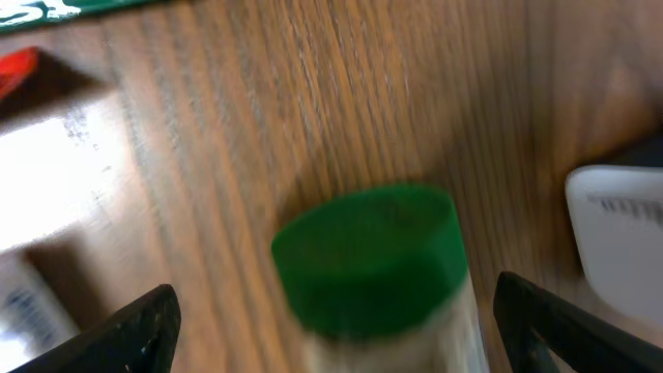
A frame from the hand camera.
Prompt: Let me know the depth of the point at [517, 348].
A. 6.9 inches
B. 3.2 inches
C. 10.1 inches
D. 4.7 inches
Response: B.

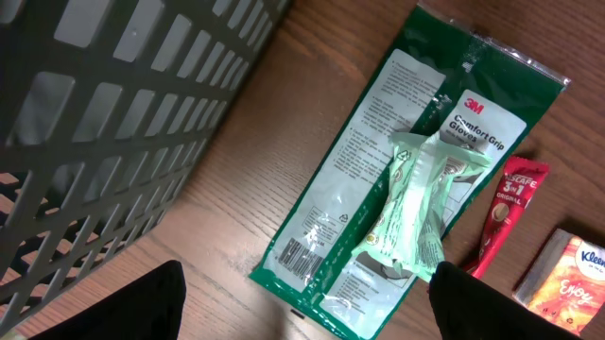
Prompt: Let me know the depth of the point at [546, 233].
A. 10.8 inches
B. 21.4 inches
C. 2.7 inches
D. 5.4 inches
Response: A.

